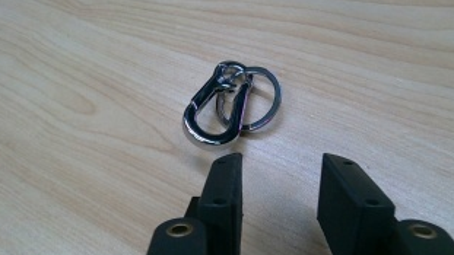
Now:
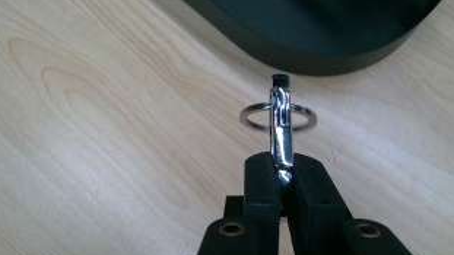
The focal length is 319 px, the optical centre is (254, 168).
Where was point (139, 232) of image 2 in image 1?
[36, 154]
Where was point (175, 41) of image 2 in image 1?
out of view
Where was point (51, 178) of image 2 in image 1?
out of view
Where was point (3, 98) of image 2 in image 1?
out of view
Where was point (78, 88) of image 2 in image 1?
out of view
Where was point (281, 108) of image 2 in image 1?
moved
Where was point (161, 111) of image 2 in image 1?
[64, 37]
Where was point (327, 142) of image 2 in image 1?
[248, 15]
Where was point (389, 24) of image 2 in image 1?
out of view
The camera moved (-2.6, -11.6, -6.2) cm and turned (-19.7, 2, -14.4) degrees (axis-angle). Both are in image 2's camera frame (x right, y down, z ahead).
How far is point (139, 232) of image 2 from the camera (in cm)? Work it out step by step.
Match in image 1: (36, 154)
Lens distortion: small
Corrected for the turn = (36, 154) rotated by (19.7, -2, 14.4) degrees = (20, -29)
Parallax in y = -29 − 232 = -261 px
Pixels from centre = -29 − 168 = -197 px
Depth = (focal length × move down − pixels from centre × move ahead) ÷ parallax = (319 × (-11.6) − (-197) × (-6.2)) ÷ (-261) = (-3700.4 − 1221.4) ÷ (-261) = -4921.8 ÷ (-261) = 18.9 cm
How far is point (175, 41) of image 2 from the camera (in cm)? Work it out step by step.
Match in image 1: out of view, so can't triangulate
Depth by eye ≈ 19.9 cm
